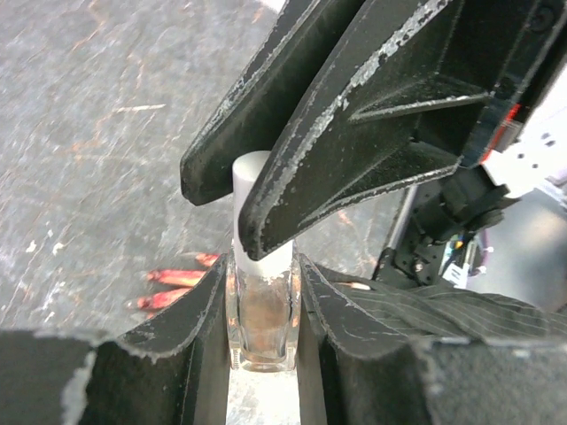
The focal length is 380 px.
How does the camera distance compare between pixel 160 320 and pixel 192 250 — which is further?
pixel 192 250

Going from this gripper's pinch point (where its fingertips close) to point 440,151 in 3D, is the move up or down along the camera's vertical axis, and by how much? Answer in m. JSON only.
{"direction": "up", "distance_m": 0.038}

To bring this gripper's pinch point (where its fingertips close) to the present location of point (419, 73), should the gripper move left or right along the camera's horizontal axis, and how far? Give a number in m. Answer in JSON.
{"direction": "right", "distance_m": 0.043}

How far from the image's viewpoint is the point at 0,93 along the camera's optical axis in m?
0.453

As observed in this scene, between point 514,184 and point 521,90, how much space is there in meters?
0.394

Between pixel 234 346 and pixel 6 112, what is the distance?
483 millimetres

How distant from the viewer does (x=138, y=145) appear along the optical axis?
0.486 meters

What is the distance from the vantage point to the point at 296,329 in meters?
0.116

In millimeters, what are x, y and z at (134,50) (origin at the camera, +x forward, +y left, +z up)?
(560, 223, 241)

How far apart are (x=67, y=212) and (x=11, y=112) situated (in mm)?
154

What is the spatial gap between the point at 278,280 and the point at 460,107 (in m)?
0.072

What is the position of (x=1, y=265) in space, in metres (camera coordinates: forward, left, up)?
(0.367, 0.281, -0.052)

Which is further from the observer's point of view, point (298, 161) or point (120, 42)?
point (120, 42)

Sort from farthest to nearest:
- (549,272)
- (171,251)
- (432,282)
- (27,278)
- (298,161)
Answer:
(549,272) → (432,282) → (171,251) → (27,278) → (298,161)

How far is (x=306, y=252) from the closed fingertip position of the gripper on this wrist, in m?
0.352

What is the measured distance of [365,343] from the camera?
7.1cm

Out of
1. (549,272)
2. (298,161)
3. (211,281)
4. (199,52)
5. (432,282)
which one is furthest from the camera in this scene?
(549,272)

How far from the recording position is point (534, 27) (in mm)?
96

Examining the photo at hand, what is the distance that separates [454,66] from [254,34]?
64.0 cm

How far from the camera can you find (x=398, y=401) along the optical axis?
4.3 cm

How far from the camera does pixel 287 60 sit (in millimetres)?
86

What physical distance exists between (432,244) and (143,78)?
0.482 meters

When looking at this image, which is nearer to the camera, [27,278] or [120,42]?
[27,278]

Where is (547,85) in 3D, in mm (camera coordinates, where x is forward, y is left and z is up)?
(110, -74, 36)

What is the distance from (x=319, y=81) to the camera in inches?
3.11

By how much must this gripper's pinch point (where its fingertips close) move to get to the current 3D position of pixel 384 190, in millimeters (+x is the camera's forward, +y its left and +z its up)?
(-39, -36, 25)

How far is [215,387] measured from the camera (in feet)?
0.262
